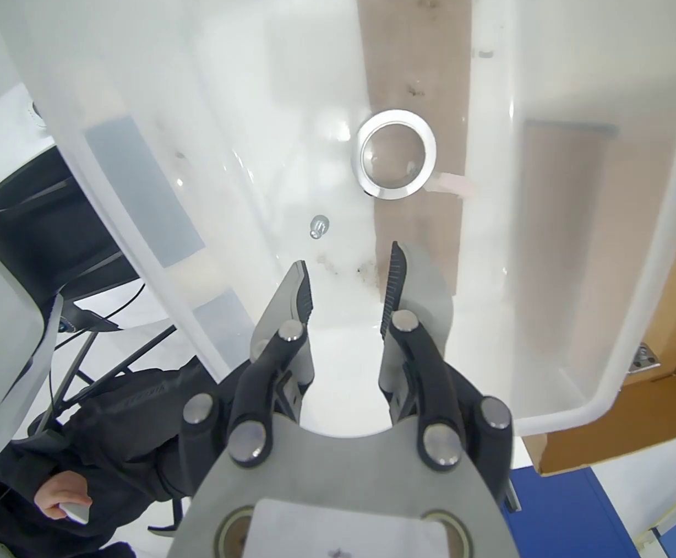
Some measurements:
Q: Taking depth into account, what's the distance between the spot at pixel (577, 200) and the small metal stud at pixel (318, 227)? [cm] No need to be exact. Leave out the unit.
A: 15
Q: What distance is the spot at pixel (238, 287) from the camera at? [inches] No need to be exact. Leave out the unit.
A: 8
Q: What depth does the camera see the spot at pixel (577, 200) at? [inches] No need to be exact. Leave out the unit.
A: 5
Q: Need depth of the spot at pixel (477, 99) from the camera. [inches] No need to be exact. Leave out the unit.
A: 6
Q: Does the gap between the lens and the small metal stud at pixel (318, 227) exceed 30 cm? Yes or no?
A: No.
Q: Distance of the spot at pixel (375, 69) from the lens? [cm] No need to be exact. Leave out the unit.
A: 14
